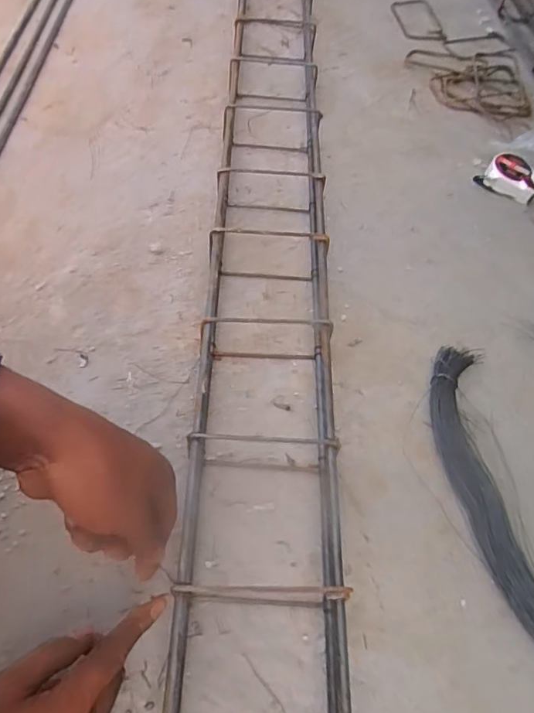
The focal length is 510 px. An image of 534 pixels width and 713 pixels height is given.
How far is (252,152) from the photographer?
31.96 inches

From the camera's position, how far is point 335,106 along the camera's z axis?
35.34 inches

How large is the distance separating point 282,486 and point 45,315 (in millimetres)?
350

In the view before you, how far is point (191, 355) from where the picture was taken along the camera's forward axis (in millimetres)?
594

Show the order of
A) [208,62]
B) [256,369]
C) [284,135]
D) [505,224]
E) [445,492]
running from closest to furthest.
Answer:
[445,492], [256,369], [505,224], [284,135], [208,62]

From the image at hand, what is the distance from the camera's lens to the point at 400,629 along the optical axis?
46.4 centimetres

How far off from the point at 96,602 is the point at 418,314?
1.583 ft

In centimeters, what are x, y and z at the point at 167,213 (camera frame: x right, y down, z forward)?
(-14.2, -20.3, 71.9)

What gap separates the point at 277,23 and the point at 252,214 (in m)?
0.547

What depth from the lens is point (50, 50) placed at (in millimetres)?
915

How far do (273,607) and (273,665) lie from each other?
0.045 m

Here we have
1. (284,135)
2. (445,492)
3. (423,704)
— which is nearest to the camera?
(423,704)

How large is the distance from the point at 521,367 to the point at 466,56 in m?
0.728

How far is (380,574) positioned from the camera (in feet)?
1.587

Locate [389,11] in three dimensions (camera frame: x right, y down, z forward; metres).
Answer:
(0.267, -0.752, 1.101)

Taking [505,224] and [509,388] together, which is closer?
[509,388]

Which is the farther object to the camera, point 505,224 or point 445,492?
point 505,224

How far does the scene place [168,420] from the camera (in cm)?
55.1

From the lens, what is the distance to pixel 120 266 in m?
0.664

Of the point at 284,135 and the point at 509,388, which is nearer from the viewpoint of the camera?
the point at 509,388

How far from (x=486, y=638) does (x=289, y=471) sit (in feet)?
0.753

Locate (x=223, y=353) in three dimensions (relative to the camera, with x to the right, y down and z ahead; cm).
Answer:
(-5.1, -0.4, 59.9)

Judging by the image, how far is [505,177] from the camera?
776mm
